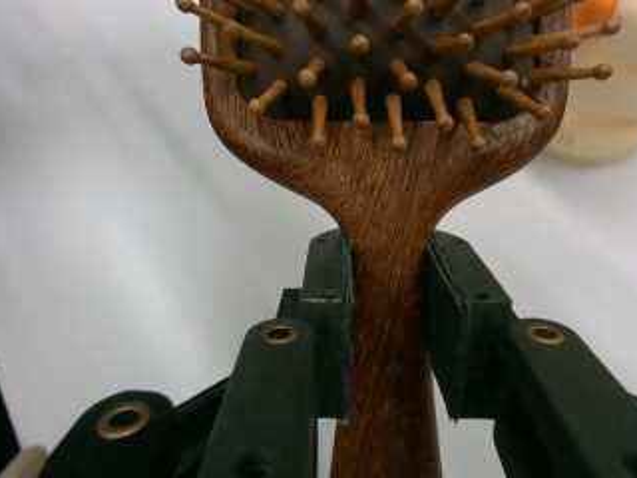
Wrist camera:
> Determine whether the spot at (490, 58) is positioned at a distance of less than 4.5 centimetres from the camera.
nope
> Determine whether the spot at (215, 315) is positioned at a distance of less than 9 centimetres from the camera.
nope
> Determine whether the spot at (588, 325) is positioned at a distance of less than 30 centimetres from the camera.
yep
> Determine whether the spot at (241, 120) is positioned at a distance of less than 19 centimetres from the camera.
yep
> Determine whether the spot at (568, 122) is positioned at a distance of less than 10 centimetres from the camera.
nope
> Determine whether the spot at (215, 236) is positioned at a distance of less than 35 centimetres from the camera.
yep
